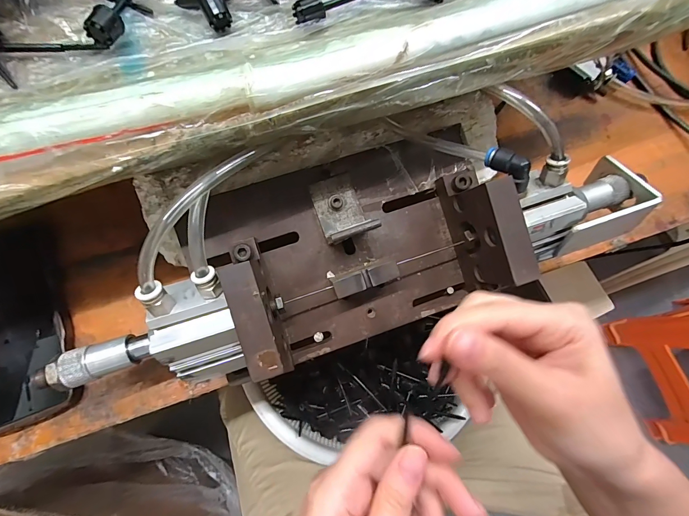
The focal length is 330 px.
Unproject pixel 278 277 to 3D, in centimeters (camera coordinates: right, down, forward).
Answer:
(-5.2, 1.5, 26.3)

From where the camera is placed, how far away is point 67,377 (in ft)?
0.690

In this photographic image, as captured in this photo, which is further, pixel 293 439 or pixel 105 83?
pixel 293 439

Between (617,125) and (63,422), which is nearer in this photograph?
(63,422)

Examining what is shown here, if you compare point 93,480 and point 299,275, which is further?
point 93,480

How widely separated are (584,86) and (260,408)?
536 millimetres

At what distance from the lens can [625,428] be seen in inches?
6.23

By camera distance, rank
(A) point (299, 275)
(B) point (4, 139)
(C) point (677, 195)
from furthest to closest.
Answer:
(C) point (677, 195), (A) point (299, 275), (B) point (4, 139)

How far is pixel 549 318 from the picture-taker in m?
0.165

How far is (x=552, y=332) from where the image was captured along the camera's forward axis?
0.164 meters

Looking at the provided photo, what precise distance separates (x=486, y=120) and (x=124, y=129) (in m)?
0.283

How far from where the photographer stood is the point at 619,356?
3.378 ft

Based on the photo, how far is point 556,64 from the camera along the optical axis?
0.223 metres

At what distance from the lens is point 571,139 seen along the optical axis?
1.181 ft

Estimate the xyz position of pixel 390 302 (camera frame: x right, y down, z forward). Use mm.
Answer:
(39, 37, 277)

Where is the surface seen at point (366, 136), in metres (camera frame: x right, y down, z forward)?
(0.019, -0.106, 0.290)

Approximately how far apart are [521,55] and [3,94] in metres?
0.301

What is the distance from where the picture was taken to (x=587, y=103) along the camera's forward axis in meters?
0.371

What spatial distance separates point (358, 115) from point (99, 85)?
0.148m

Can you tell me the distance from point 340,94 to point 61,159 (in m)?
0.149

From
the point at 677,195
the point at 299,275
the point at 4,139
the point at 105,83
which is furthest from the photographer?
the point at 677,195

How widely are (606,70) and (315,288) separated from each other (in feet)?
1.278

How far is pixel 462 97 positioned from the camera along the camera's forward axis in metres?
0.299
